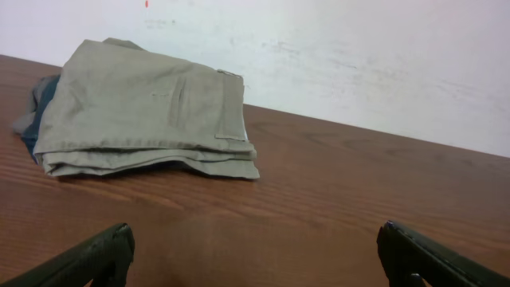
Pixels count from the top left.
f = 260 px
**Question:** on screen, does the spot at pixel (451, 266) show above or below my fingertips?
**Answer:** In the 2D image, the spot at pixel (451, 266) is below the fingertips.

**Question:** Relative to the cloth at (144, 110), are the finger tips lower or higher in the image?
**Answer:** The finger tips are lower in the image.

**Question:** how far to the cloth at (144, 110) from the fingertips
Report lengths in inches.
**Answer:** The fingertips are 12.2 inches from the cloth at (144, 110).

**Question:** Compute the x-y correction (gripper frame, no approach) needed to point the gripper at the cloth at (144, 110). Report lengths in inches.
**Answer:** Aligning the claw with the cloth at (144, 110) in the gripper's frame takes 6.0 inches to the left and 1.6 inches down.

